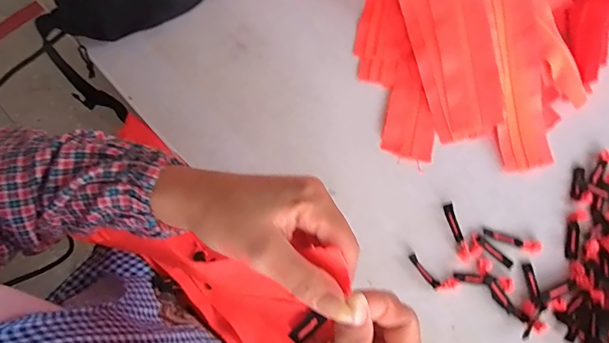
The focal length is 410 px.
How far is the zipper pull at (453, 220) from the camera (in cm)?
47.4
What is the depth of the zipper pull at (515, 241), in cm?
46.6
